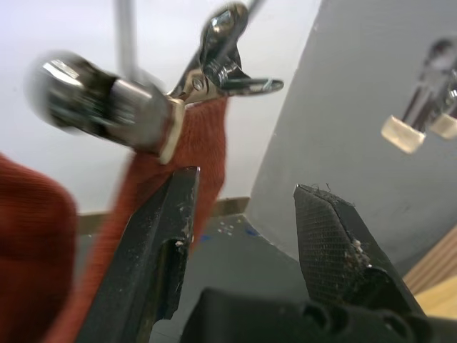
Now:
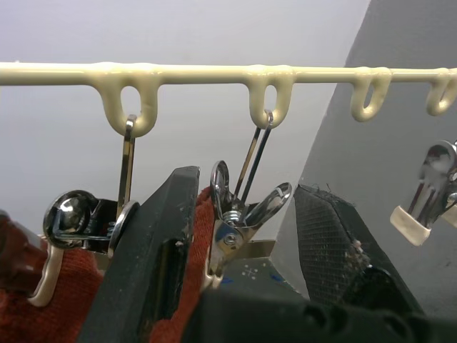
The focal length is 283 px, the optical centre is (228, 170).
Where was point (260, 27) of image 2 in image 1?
out of view
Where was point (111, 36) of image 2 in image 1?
out of view
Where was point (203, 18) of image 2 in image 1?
out of view
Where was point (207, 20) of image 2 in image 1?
out of view
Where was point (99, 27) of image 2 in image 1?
out of view
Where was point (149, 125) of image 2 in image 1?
moved
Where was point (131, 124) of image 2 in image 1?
moved
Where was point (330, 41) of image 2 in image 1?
out of view
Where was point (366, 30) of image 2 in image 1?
out of view
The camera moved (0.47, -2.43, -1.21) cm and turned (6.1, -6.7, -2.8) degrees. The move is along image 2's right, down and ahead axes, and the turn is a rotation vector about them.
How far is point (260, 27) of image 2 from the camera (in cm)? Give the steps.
Same point in image 1: out of view, so can't triangulate
Estimated depth ≈ 60.7 cm
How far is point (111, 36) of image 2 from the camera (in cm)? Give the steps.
Same point in image 1: out of view, so can't triangulate
Estimated depth ≈ 53.4 cm
